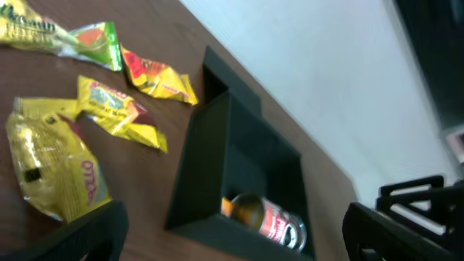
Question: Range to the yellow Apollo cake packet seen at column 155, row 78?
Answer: Approximately 305 millimetres

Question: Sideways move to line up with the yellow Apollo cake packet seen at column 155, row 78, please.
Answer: 101 millimetres to the left

